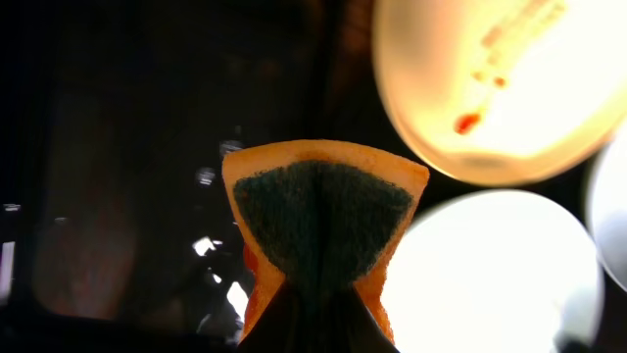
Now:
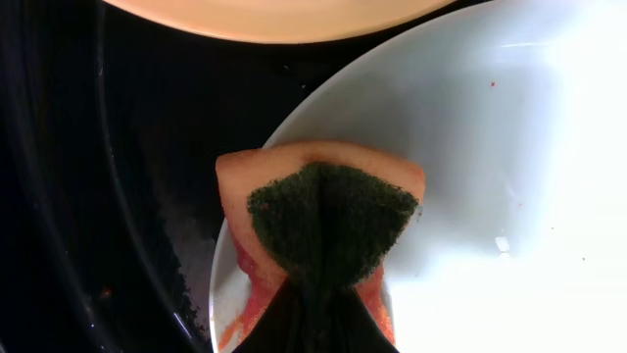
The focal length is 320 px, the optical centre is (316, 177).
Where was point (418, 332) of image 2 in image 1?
[434, 312]
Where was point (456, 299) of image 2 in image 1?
[455, 301]
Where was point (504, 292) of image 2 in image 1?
[474, 303]
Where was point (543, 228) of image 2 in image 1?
[498, 279]
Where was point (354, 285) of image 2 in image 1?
on the gripper
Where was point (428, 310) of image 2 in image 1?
[442, 303]
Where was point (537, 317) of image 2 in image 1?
[483, 318]
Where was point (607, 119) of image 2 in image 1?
[533, 243]
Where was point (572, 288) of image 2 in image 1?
[500, 308]
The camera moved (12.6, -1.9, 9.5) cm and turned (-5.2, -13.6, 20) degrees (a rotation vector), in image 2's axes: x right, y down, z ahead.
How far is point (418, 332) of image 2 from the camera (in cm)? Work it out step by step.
Match in image 1: (434, 312)
Lens distortion: small
With the camera's turn undone = (434, 312) rotated by (5.2, 13.6, -20) degrees = (565, 229)
Disparity in x = 565 - 418 = 147 px
Pixels from centre = 565 - 316 = 249 px
Depth = (focal length * move right - pixels from centre * move ahead) / disparity = (320 * 12.6 - 249 * 9.5) / 147 = (4032 - 2365.5) / 147 = 1666.5 / 147 = 11.3 cm
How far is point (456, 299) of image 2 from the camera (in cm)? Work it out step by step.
Match in image 1: (455, 301)
Lens distortion: small
With the camera's turn undone = (455, 301) rotated by (5.2, 13.6, -20) degrees = (587, 210)
Disparity in x = 587 - 456 = 131 px
Pixels from centre = 587 - 316 = 271 px
Depth = (focal length * move right - pixels from centre * move ahead) / disparity = (320 * 12.6 - 271 * 9.5) / 131 = (4032 - 2574.5) / 131 = 1457.5 / 131 = 11.1 cm
